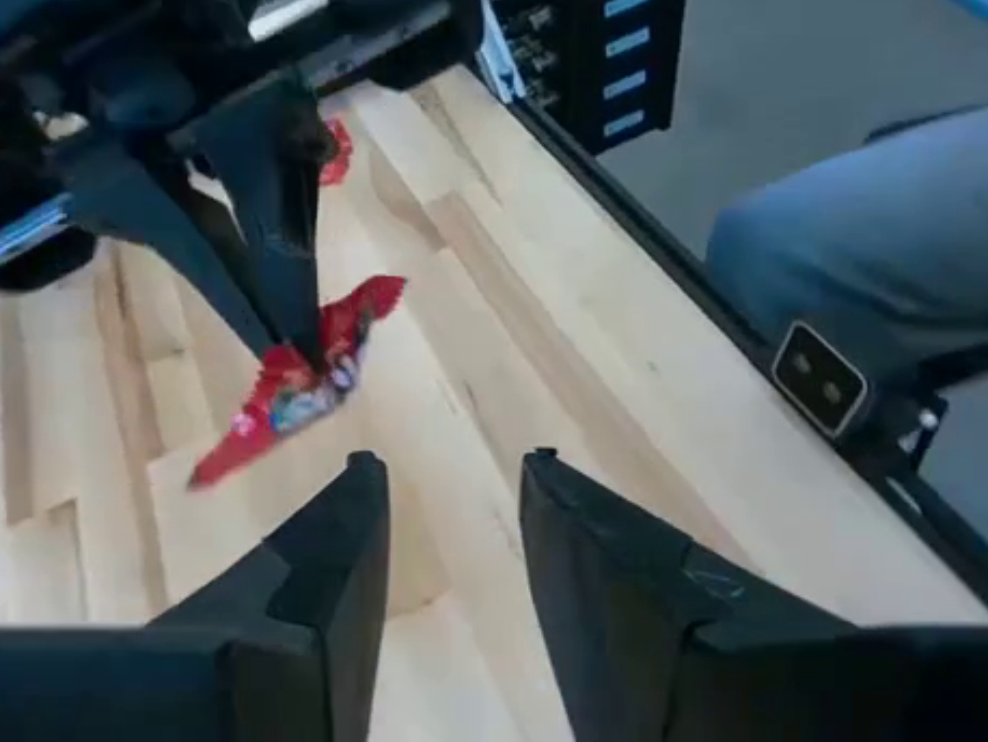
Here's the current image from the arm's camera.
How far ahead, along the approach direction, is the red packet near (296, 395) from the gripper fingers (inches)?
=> 3.5
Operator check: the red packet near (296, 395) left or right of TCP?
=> left
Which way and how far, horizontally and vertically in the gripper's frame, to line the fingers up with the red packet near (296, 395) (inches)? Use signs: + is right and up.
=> [-1.5, -0.9]
